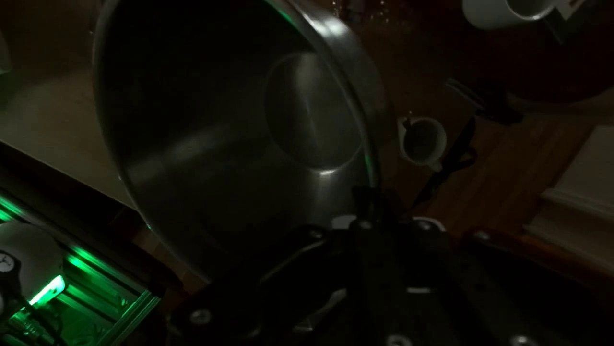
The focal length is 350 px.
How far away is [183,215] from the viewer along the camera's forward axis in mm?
240

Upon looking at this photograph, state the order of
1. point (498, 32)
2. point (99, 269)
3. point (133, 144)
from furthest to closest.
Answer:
point (99, 269) → point (498, 32) → point (133, 144)

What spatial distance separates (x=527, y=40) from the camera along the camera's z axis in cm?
55.6

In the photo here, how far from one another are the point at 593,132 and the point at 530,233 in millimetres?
612

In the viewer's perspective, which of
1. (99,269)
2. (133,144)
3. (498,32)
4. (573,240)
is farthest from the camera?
(573,240)

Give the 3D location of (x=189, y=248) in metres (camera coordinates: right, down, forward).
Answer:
(-0.080, 0.049, 0.233)

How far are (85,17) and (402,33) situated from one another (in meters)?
0.54

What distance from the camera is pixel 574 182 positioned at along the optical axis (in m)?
1.83

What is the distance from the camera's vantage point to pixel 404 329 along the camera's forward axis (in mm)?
72

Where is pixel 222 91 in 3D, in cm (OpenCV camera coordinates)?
(-5.9, -5.7, 23.8)

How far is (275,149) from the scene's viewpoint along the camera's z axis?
26.0cm

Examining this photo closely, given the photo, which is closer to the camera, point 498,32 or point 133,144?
point 133,144

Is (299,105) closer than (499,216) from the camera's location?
Yes

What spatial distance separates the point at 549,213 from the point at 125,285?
203.4cm

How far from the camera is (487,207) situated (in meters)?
1.85

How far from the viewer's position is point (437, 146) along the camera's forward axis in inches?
24.28

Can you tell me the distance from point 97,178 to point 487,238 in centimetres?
66.5

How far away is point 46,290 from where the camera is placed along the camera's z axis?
0.63 m

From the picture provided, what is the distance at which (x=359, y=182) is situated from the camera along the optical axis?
0.772 ft

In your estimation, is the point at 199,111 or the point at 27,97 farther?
the point at 27,97

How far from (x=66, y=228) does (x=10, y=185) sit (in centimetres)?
12.1

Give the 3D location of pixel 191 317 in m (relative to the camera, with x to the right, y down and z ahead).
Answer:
(-0.028, 0.034, 0.083)

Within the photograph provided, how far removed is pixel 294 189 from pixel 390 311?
18.2cm
